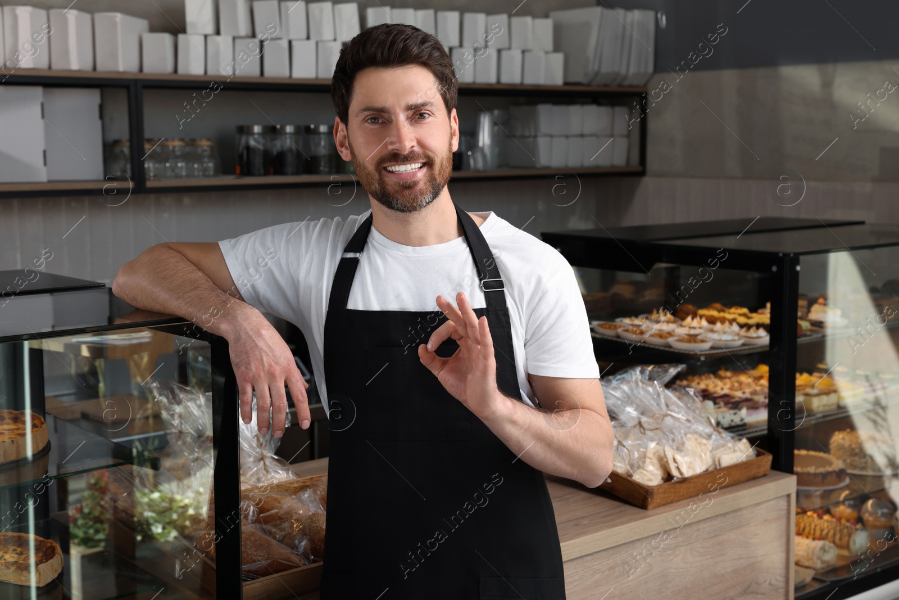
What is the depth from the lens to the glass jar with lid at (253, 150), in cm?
355.5
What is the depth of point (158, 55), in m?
3.227
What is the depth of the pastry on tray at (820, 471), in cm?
247.3
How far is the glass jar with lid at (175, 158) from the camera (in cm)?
334.6
